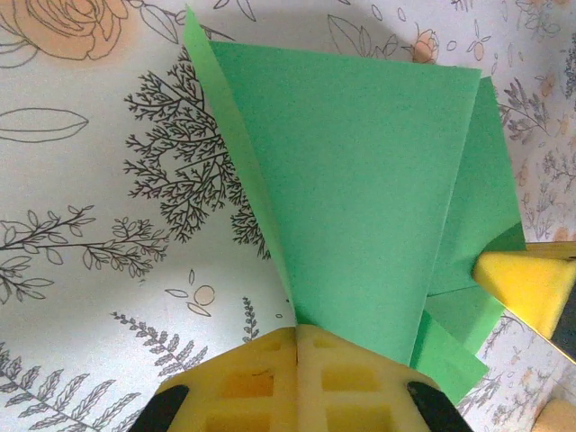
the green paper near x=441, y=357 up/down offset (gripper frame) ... down: 52mm
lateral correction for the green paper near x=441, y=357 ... right
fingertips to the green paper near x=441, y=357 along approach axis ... 42mm
